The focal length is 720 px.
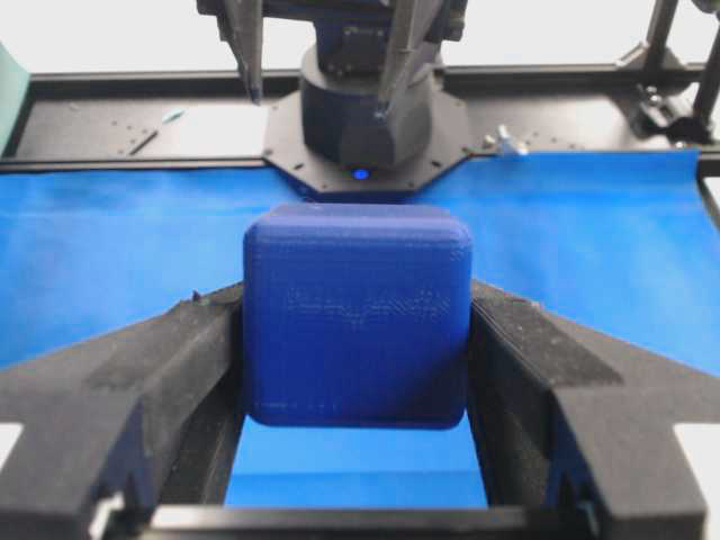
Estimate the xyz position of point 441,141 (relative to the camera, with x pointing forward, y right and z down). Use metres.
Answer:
(0.669, 0.087, -0.117)

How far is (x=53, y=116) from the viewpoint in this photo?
0.769 m

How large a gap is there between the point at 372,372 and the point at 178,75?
2.377 ft

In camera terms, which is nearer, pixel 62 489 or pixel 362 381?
pixel 62 489

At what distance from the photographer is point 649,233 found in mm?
607

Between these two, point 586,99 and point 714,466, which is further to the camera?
point 586,99

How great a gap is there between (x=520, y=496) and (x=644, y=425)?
1.58 inches

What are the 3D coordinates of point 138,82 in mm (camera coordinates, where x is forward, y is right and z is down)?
(796, -232, -204)

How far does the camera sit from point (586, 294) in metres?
0.559

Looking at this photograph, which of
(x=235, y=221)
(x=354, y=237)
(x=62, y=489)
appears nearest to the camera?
(x=62, y=489)

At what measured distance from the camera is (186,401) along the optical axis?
12.0cm

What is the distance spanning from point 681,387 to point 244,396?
82 mm

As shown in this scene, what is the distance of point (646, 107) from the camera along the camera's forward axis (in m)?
0.737

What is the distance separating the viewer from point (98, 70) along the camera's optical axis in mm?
812

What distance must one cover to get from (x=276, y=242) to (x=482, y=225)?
50.3cm

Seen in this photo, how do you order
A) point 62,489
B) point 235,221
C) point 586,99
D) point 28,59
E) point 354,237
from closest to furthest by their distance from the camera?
point 62,489 → point 354,237 → point 235,221 → point 586,99 → point 28,59

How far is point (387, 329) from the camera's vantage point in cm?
13.6

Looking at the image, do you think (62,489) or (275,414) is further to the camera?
(275,414)

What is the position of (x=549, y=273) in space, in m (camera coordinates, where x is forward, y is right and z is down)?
(0.576, 0.162, 0.006)

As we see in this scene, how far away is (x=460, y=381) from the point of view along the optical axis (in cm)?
13.8

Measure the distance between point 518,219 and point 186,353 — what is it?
539 millimetres

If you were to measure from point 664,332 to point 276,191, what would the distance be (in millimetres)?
344

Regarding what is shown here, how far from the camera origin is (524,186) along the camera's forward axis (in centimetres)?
64.7
